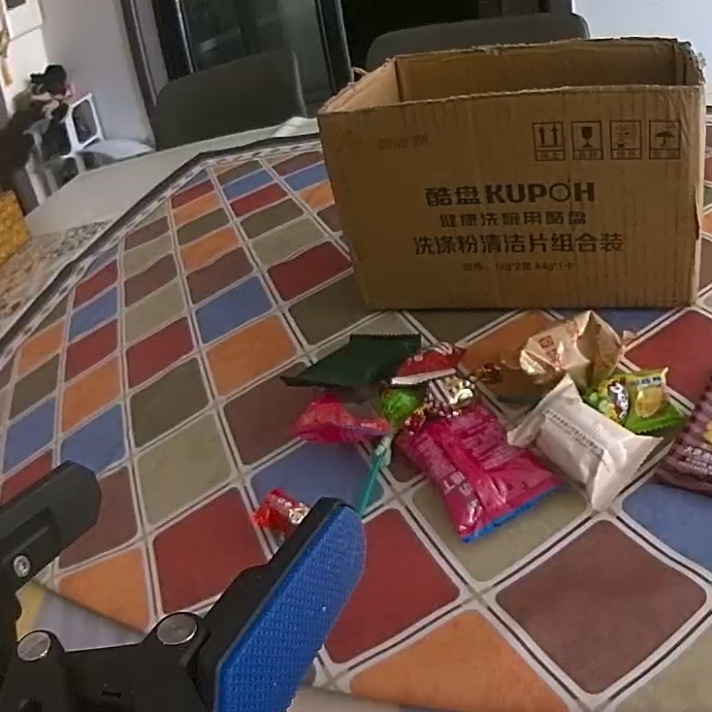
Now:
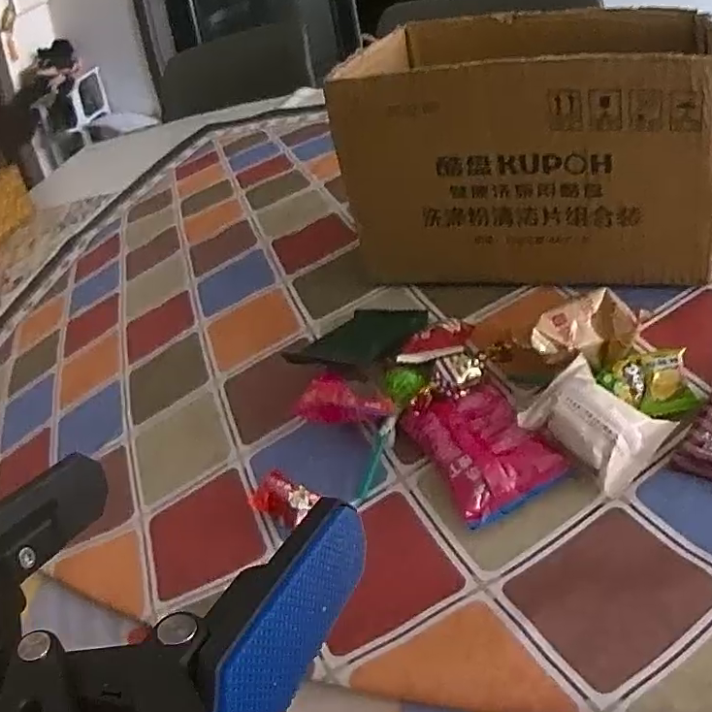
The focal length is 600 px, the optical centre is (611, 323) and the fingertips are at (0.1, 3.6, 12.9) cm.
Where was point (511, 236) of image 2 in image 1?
[499, 262]
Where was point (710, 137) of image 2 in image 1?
[688, 164]
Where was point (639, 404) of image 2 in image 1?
[624, 421]
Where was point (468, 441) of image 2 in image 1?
[461, 458]
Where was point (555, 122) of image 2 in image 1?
[539, 153]
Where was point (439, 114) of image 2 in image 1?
[429, 146]
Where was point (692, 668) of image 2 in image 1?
[677, 670]
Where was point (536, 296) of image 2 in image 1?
[524, 320]
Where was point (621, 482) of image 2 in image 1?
[607, 495]
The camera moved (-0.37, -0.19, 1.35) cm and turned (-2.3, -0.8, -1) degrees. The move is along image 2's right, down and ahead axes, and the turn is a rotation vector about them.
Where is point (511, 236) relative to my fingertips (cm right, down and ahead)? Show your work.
In image 1: (499, 262)
Lens distortion: small
Corrected for the turn = (499, 262) rotated by (2.3, 0.8, 1) degrees = (508, 236)
Shift in x = 508 - 511 = -3 px, too small to triangulate
Depth by eye ≈ 35.7 cm
Right of the camera = (x - centre x) · depth / focal length = (511 - 611) · 35.7 / 600 = -6.0 cm
Down from the camera = (y - centre y) · depth / focal length = (236 - 323) · 35.7 / 600 = -5.2 cm
Offset = (right, down, depth) - fingertips = (-6.0, -5.2, 35.7) - (0.1, 3.6, 12.9) = (-6.1, -8.8, 22.8) cm
If I closed now, would that point be between the fingertips? no
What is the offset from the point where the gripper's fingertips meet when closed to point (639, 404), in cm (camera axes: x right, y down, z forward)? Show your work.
In image 1: (624, 421)
Lens distortion: small
Corrected for the turn = (624, 421) rotated by (2.3, 0.8, 1) degrees = (631, 397)
Shift in x = 631 - 639 = -8 px, too small to triangulate
Depth by eye ≈ 29.6 cm
Right of the camera = (x - centre x) · depth / focal length = (639 - 611) · 29.6 / 600 = 1.4 cm
Down from the camera = (y - centre y) · depth / focal length = (404 - 323) · 29.6 / 600 = 4.0 cm
Offset = (right, down, depth) - fingertips = (1.4, 4.0, 29.6) - (0.1, 3.6, 12.9) = (1.3, 0.4, 16.7) cm
If I closed now, would that point be between the fingertips? no
